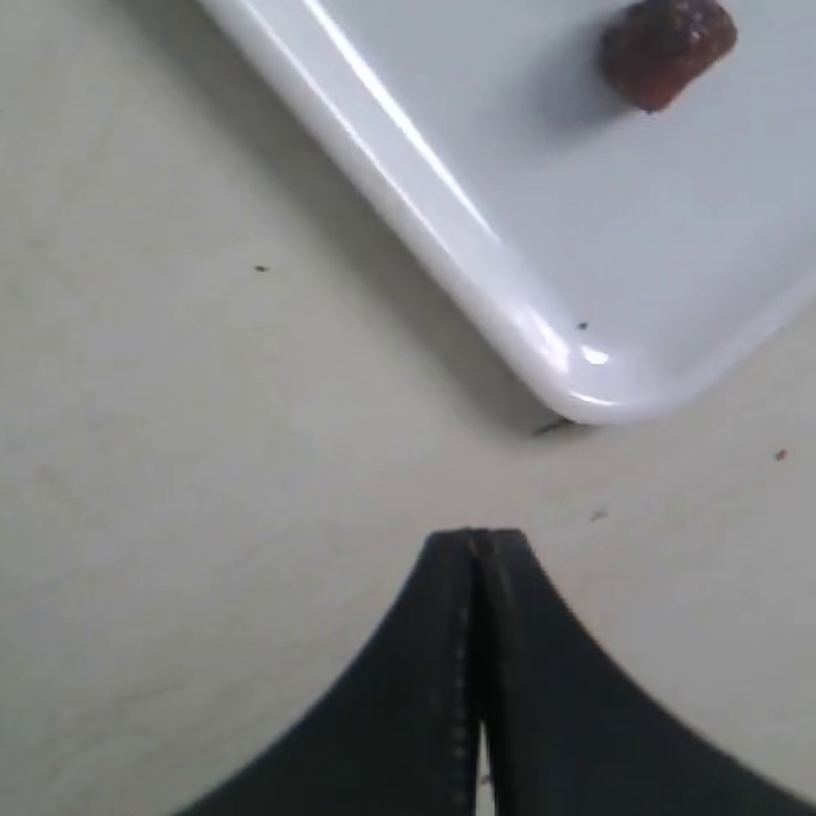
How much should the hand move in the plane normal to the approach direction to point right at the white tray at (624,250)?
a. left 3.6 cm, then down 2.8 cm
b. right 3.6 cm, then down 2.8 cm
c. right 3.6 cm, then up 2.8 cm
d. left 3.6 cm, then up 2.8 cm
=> c
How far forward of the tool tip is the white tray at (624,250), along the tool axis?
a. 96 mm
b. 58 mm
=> a
